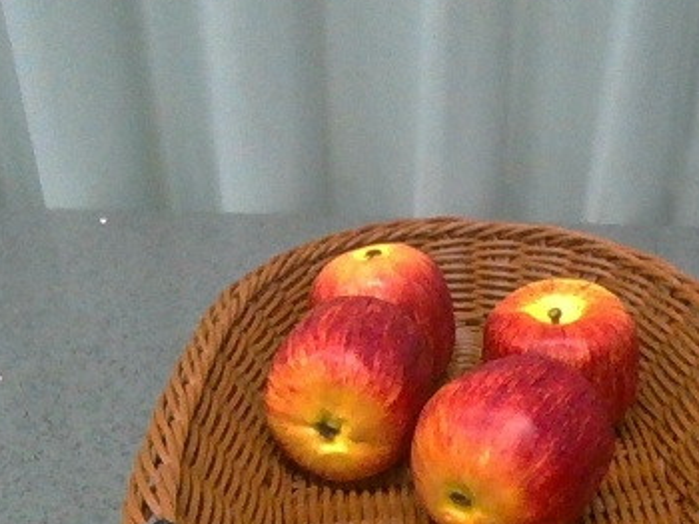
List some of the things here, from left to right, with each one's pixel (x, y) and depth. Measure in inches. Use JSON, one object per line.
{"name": "red apple", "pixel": [346, 391], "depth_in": 11.8}
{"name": "red apple", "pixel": [398, 273], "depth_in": 14.2}
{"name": "red apple", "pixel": [578, 323], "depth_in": 13.0}

